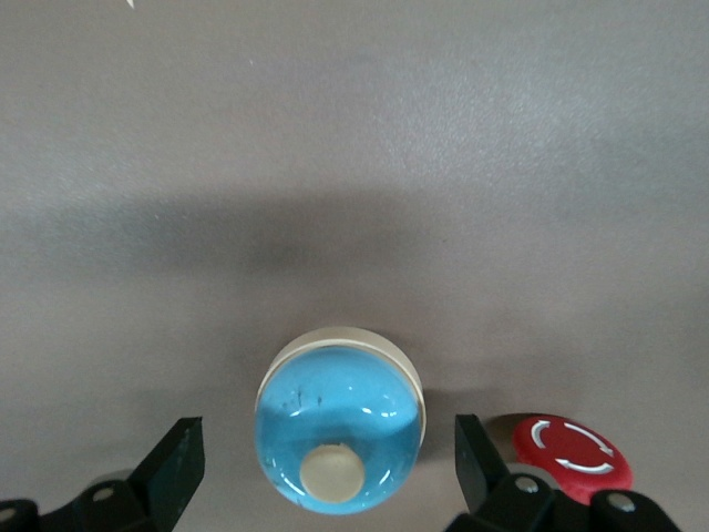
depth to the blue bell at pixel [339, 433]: 13.2 cm
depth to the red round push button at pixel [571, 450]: 14.8 cm
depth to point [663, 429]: 16.7 cm
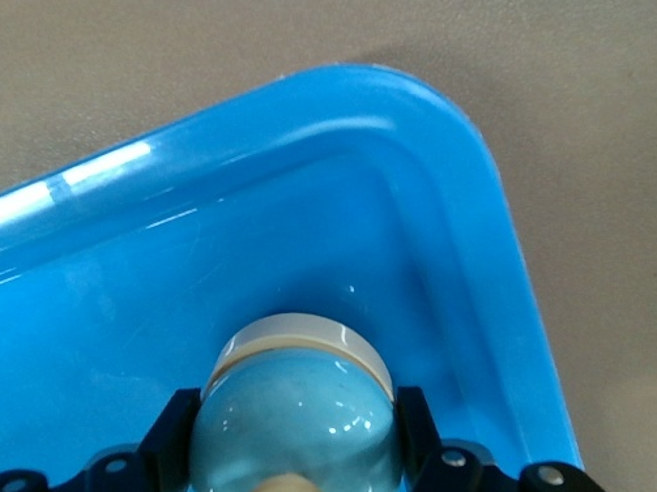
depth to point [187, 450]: 13.9 cm
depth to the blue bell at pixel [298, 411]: 12.6 cm
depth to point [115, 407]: 17.9 cm
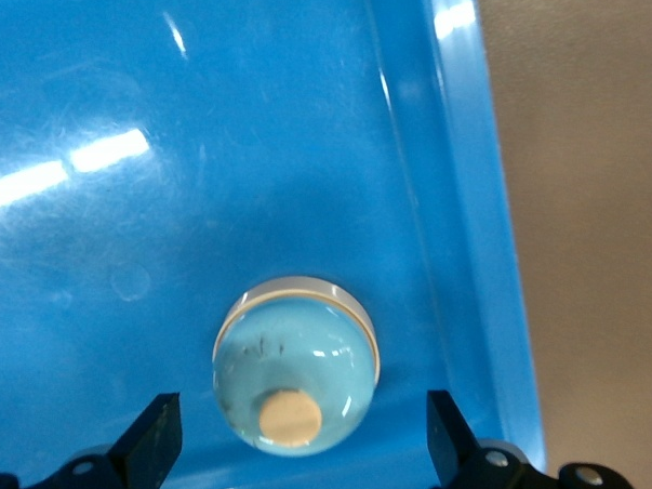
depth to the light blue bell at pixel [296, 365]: 13.9 cm
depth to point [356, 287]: 16.6 cm
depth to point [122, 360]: 17.5 cm
